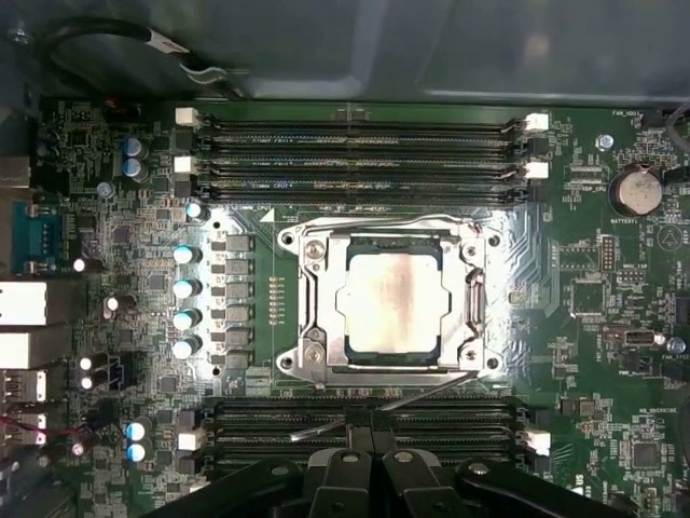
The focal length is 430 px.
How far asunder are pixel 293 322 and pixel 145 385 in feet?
0.243

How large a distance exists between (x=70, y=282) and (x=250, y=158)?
94mm

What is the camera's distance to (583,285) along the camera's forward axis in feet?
0.654

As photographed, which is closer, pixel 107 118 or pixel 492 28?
pixel 492 28

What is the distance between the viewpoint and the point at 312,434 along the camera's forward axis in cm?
19.2

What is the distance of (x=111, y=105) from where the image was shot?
0.177m

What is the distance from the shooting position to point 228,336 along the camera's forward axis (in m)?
0.187

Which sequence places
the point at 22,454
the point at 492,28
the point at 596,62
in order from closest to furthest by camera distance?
the point at 492,28 → the point at 596,62 → the point at 22,454

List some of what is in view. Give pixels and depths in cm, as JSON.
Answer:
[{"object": "cpu", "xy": [390, 295], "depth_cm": 18.8}, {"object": "motherboard", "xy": [98, 206], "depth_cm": 19.3}]

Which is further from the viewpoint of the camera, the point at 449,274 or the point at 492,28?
the point at 449,274

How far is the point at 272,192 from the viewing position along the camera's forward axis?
0.193 meters

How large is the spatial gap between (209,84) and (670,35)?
6.76 inches

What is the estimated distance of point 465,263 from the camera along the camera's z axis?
7.59 inches

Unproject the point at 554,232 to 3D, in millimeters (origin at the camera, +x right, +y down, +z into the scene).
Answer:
(98, -15, 199)

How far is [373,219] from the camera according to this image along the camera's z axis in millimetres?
194

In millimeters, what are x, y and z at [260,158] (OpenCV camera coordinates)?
(-38, -48, 193)

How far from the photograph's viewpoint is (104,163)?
19.3 centimetres

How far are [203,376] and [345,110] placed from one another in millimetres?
138
